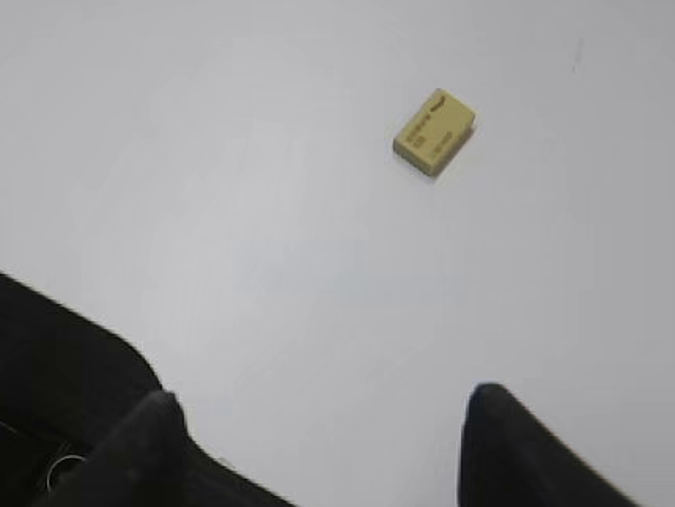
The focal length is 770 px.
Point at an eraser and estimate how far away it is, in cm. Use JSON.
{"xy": [439, 126], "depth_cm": 33.0}
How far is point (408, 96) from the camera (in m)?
0.347
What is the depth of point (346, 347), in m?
0.315
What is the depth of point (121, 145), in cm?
33.8
